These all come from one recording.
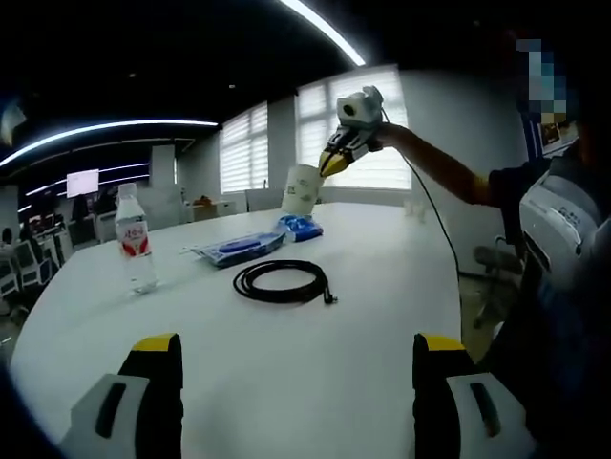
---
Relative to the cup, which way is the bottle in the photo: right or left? Left.
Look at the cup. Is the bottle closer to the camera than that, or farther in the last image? Closer.
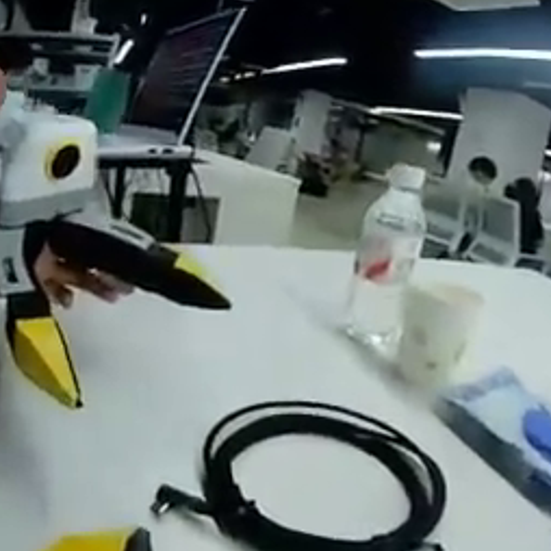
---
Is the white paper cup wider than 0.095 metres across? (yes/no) No.
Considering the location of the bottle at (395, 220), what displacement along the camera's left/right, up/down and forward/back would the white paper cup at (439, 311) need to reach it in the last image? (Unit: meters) Left: 0.027 metres, up: 0.087 metres and forward: 0.056 metres.
